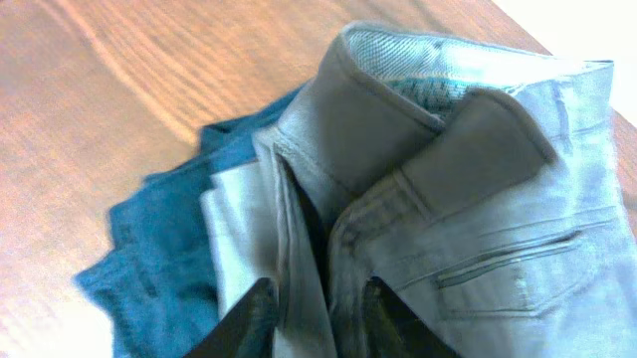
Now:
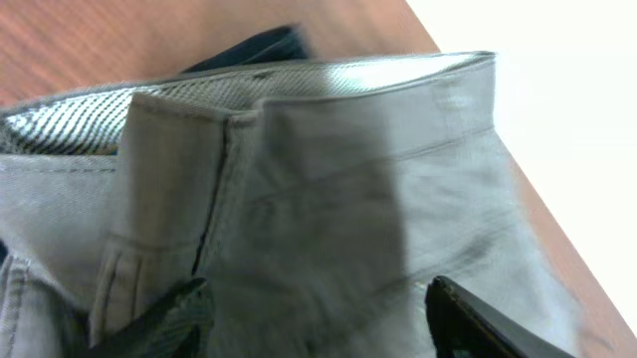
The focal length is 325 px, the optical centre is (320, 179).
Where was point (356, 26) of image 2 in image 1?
[430, 18]
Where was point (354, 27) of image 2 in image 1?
[427, 19]
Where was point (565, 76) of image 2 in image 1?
out of view
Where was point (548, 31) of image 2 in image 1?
out of view
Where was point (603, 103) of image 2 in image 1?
out of view
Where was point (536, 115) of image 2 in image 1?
out of view
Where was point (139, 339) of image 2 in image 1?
on the gripper
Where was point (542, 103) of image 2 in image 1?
out of view
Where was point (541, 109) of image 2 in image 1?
out of view
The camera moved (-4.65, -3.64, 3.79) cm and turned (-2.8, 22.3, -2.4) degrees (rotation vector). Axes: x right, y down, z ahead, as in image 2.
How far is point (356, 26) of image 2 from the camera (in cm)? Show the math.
In image 1: (430, 18)
Lens distortion: small
Without the rotation = (430, 18) rotated by (2.8, -22.3, 2.4) degrees = (307, 9)
Shift in x = 307 - 356 = -49 px
Pixels from centre = 307 - 320 = -13 px
Depth = (focal length · move right - pixels from centre · move ahead) / shift = (325 · (-4.65) - (-13) · 3.79) / (-49) = (-1511.25 - (-49.27)) / (-49) = -1461.98 / (-49) = 29.8 cm
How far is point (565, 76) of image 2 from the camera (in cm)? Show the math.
In image 1: out of view, so can't triangulate
Depth ≈ 30.0 cm
